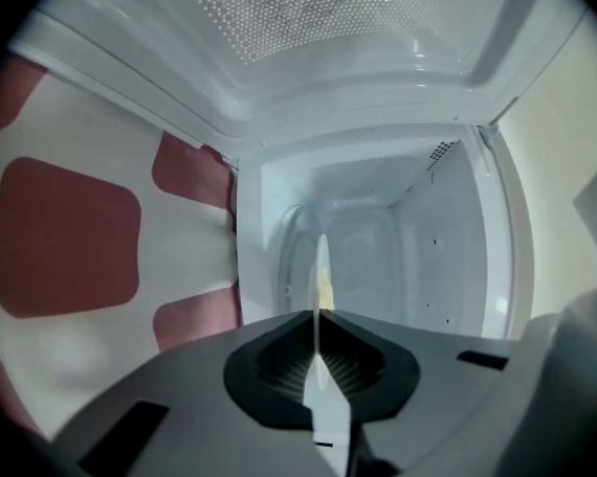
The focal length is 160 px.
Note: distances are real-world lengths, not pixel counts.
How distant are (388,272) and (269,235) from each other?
11.43 inches

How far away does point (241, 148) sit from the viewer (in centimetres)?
11.7

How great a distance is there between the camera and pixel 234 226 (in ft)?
0.51

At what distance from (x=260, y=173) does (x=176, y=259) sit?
9.7 cm

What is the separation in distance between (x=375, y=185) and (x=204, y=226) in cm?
22.7

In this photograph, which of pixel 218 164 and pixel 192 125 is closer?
pixel 192 125

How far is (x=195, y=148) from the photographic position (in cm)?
10.8

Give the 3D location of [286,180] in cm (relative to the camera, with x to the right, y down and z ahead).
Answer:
(-1.3, -6.2, 16.2)

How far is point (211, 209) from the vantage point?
0.432 feet

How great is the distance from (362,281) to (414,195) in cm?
21.2

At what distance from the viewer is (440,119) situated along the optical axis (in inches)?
2.79

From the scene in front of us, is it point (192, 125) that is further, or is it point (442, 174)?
point (442, 174)

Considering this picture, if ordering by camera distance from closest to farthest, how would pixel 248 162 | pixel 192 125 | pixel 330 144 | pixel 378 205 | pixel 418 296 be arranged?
1. pixel 192 125
2. pixel 330 144
3. pixel 248 162
4. pixel 418 296
5. pixel 378 205

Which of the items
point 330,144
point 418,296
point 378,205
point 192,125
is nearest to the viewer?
point 192,125

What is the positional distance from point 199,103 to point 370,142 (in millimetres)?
123

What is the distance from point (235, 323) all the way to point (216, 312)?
0.03 m

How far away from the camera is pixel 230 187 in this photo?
15.2cm

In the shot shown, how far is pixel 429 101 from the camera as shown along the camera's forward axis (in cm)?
6.0

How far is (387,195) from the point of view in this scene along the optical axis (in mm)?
259

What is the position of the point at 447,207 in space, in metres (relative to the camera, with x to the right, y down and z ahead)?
(0.166, -0.033, 0.131)

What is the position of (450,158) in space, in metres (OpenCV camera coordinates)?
(0.137, -0.072, 0.096)

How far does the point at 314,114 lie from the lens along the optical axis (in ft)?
0.29

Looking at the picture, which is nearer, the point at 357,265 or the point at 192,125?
the point at 192,125
